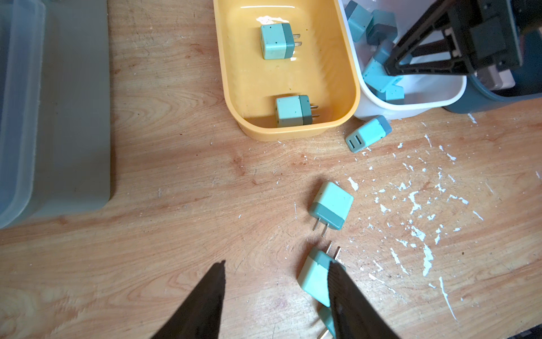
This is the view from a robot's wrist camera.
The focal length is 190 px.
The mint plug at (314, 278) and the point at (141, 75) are 34.0cm apart.
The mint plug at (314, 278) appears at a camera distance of 21.6cm.
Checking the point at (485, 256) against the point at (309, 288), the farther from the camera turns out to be the point at (485, 256).
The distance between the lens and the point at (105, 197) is 21.6cm.
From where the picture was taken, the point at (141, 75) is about 27.0cm away.
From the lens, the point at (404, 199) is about 28.0cm away.
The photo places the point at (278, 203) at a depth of 25.6cm.
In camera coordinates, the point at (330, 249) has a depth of 25.1cm.
